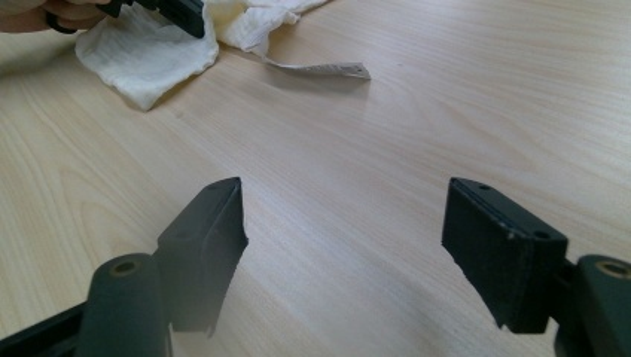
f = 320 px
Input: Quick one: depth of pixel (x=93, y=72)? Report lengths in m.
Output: The camera is separated from pixel (x=93, y=72) by 0.286 m.
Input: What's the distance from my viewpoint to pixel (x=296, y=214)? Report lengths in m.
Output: From the lens, pixel (x=296, y=214) is about 0.166 m away.
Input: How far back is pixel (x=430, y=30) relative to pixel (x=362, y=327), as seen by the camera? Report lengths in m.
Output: The additional distance from the camera to pixel (x=430, y=30), beyond pixel (x=362, y=327), is 0.124 m.
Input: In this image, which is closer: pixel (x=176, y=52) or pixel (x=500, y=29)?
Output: Weighing pixel (x=176, y=52) against pixel (x=500, y=29) for camera distance, the nearer is pixel (x=500, y=29).
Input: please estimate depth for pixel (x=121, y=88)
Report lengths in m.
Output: From the lens, pixel (x=121, y=88) is about 0.253 m away.
